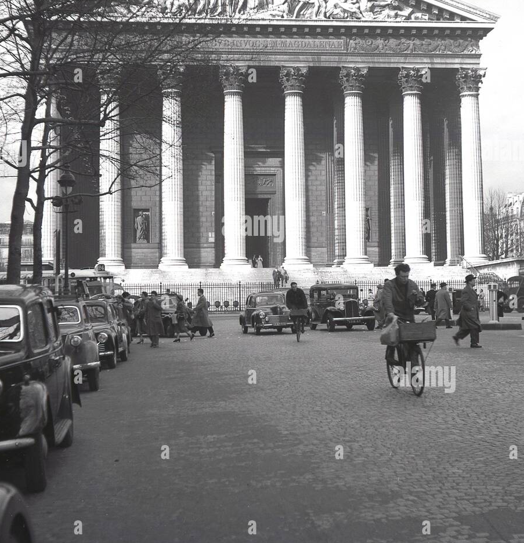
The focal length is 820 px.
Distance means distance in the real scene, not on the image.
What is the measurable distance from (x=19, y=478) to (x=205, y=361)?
10.9 meters

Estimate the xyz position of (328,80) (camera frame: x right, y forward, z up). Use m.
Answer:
(3.91, 48.44, 11.30)

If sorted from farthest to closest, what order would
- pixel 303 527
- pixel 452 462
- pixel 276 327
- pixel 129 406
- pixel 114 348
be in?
pixel 276 327, pixel 114 348, pixel 129 406, pixel 452 462, pixel 303 527

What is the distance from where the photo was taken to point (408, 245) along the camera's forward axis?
155 feet

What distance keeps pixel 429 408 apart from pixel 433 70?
133 ft

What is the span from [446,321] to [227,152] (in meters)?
20.9

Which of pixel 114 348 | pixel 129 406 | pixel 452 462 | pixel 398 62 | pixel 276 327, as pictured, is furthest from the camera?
pixel 398 62

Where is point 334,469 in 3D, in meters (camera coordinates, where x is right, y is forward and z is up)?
(0.60, 6.83, -1.63)

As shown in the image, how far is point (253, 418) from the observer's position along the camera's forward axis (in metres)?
9.64

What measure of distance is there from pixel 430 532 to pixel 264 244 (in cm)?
4733

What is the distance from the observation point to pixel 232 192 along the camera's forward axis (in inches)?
1803

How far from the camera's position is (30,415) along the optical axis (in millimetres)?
6408

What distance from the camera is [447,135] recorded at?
50306mm

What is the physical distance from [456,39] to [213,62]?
23.7 metres

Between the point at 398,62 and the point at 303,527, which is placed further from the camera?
the point at 398,62

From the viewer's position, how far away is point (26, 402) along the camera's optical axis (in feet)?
21.2

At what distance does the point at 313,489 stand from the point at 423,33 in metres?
43.7

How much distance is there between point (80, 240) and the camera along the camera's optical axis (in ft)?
159

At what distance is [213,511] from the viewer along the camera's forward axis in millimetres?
5623

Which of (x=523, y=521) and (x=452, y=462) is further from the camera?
(x=452, y=462)

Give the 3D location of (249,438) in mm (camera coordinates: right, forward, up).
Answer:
(-130, 8365, -1693)

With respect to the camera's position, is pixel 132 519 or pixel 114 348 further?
pixel 114 348

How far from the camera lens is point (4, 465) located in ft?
23.4
